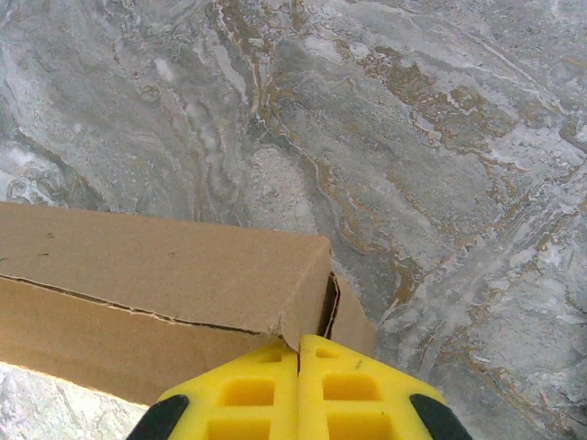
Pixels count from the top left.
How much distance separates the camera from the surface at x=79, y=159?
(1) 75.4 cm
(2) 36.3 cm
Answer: 2
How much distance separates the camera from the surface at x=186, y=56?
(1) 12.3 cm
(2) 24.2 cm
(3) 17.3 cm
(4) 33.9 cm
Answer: 4
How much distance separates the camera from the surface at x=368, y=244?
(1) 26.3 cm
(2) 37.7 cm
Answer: 1
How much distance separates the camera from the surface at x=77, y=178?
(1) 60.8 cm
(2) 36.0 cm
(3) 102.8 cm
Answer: 2
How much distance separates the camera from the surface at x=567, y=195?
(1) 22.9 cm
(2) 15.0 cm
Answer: 1
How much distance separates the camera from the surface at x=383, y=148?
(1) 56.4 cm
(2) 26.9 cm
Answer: 2
